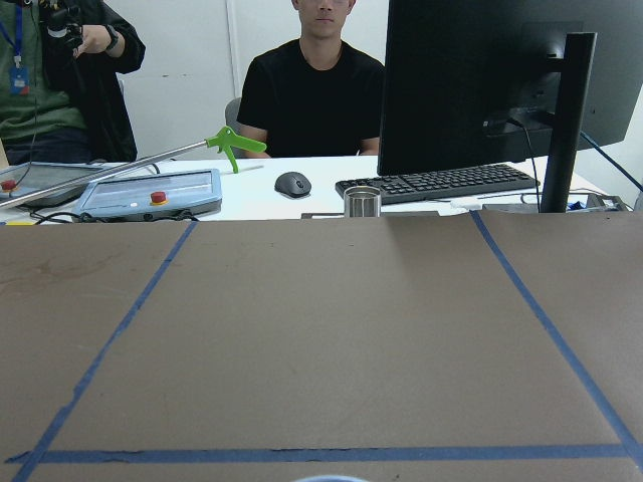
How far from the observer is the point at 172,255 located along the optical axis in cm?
57.9

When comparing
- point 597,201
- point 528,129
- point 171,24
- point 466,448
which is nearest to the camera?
point 466,448

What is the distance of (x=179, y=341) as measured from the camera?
1.386 feet

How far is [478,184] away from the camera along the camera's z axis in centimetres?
102.3

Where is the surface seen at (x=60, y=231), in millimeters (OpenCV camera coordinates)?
(-369, -11, 653)

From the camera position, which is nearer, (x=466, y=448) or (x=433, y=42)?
(x=466, y=448)

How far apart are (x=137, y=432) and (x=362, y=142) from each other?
1.265m

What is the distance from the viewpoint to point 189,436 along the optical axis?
325mm

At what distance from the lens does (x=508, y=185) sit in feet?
3.387

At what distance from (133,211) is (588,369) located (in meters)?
0.811

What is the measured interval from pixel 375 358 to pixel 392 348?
21 millimetres

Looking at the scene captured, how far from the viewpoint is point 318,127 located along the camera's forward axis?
4.744 ft

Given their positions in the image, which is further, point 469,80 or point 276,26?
point 276,26

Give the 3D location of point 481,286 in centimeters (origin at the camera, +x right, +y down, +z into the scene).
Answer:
(16.8, 5.0, 49.3)

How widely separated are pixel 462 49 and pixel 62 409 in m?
0.642

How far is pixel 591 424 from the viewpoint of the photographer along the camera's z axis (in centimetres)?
32.5

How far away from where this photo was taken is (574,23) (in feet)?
2.310

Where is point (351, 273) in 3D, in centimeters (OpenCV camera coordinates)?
(3.2, 3.9, 52.5)

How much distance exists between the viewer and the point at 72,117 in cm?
155.2

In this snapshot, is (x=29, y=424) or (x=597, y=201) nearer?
(x=29, y=424)

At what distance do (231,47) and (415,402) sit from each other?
7.683 feet

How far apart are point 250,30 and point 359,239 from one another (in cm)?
205.6

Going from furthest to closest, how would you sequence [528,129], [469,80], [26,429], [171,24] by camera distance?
[171,24] > [528,129] > [469,80] > [26,429]
